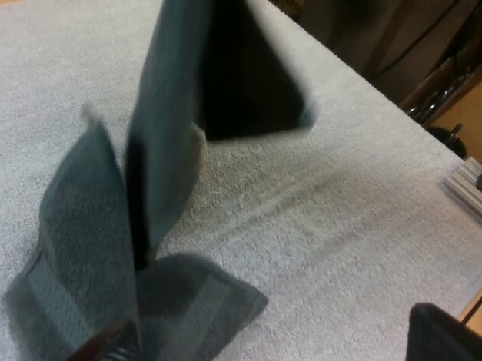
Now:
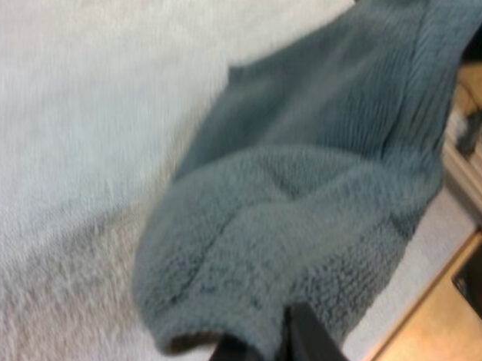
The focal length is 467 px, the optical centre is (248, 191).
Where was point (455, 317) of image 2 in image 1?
out of view
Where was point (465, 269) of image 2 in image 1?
out of view
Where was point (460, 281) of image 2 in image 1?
out of view
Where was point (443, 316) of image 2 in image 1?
out of view
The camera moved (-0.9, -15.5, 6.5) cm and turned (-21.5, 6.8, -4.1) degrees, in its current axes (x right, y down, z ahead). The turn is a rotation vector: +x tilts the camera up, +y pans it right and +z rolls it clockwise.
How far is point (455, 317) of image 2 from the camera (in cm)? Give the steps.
Match in image 1: out of view, so can't triangulate
Depth by eye ≈ 45.9 cm
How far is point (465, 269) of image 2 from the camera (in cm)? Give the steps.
Match in image 1: out of view, so can't triangulate
Depth by eye ≈ 47.5 cm
